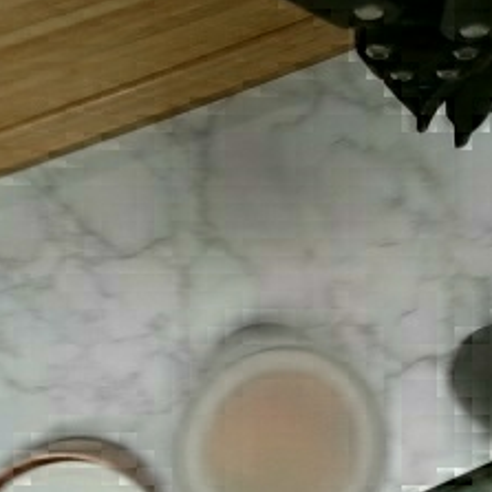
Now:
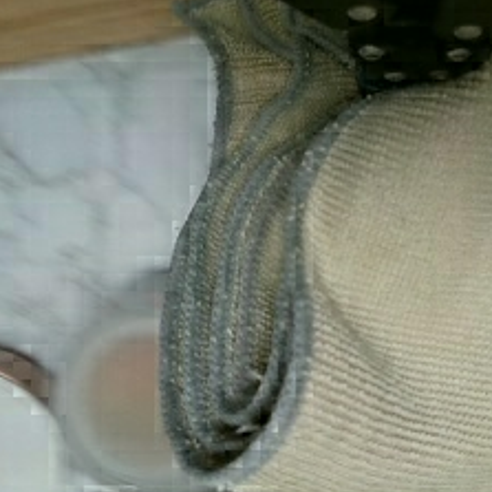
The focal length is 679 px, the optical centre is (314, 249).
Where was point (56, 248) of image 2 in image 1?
[143, 321]
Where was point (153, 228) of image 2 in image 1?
[241, 283]
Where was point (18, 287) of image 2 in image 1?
[108, 371]
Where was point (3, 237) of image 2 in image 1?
[86, 319]
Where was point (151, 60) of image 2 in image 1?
[215, 111]
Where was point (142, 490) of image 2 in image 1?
out of view
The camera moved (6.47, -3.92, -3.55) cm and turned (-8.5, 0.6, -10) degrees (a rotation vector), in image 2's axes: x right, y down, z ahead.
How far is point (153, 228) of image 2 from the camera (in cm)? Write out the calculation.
In image 1: (241, 283)
Lens distortion: small
With the camera's turn undone = (241, 283) rotated by (8.5, -0.6, 10) degrees = (237, 169)
Shift in x = 237 - 153 = 84 px
Pixels from centre = 237 - 314 = -77 px
Depth = (focal length * move right - pixels from centre * move ahead) / shift = (679 * 6.47 - (-77) * (-3.55)) / 84 = (4393.13 - 273.35) / 84 = 4119.78 / 84 = 49.0 cm
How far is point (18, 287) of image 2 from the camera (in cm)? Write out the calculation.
In image 1: (108, 371)
Lens distortion: small
With the camera's turn undone = (108, 371) rotated by (8.5, -0.6, 10) degrees = (93, 232)
Shift in x = 93 - 18 = 75 px
Pixels from centre = 93 - 314 = -221 px
Depth = (focal length * move right - pixels from centre * move ahead) / shift = (679 * 6.47 - (-221) * (-3.55)) / 75 = (4393.13 - 784.55) / 75 = 3608.58 / 75 = 48.1 cm
